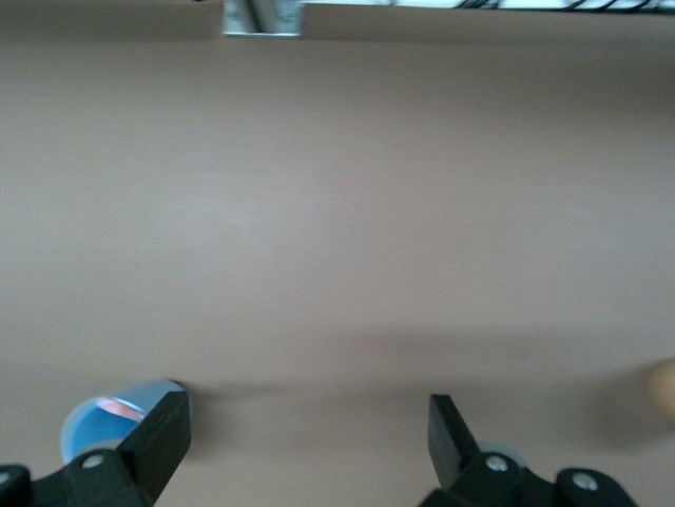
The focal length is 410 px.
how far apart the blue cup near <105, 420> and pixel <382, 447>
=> 28.3 centimeters
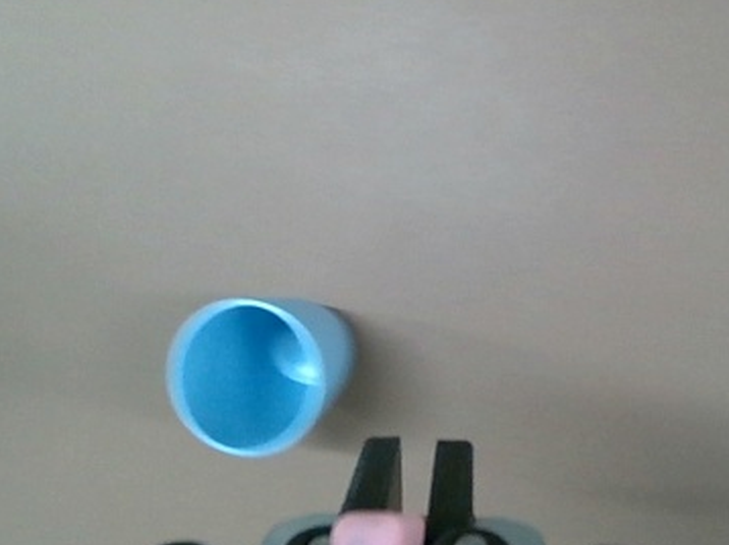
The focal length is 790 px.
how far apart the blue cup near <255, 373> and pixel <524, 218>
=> 18.7 centimeters
